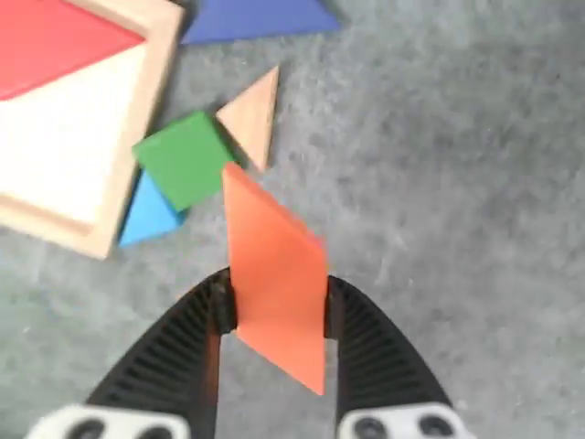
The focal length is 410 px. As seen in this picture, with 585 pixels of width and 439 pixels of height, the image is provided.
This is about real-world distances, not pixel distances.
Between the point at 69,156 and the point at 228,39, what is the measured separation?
0.306ft

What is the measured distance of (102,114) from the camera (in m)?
0.189

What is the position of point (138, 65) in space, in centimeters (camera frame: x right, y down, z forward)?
(-6.5, -6.5, 18.0)

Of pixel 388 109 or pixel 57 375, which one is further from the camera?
pixel 57 375

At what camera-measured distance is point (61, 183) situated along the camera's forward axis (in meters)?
0.201

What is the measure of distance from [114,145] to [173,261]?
66 mm

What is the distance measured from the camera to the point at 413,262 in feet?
0.728

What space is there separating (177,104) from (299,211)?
0.253 ft

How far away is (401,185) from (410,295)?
0.212 ft

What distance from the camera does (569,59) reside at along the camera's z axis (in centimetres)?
18.5

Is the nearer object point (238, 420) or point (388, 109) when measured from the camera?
point (388, 109)

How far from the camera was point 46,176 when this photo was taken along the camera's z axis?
200mm

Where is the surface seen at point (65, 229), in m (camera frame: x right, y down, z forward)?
(-0.108, 0.007, 0.202)

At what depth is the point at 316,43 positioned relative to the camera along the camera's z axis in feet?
0.596

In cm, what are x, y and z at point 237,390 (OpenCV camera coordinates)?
(-3.1, 10.6, 25.2)

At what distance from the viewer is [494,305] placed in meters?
0.232

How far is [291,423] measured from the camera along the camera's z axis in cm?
26.2

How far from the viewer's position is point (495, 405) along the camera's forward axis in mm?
257

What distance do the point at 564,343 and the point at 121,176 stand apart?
0.260m

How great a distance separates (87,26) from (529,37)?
0.616 feet

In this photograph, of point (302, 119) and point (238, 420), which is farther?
point (238, 420)
